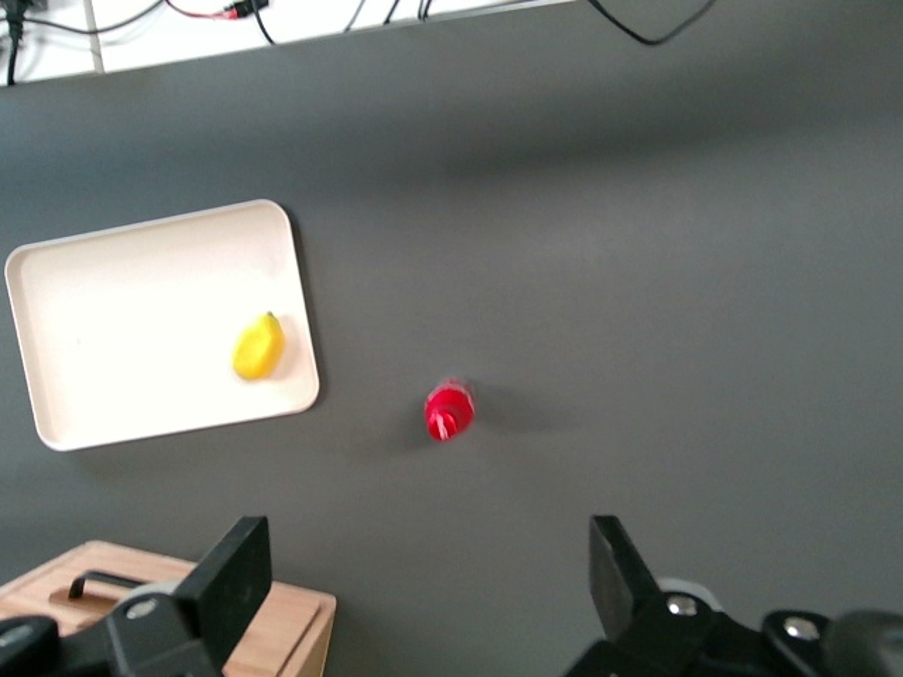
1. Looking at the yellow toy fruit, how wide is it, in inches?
2.8 inches
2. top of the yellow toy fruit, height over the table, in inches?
1.4 inches
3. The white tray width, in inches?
14.6 inches
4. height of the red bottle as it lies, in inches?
4.5 inches
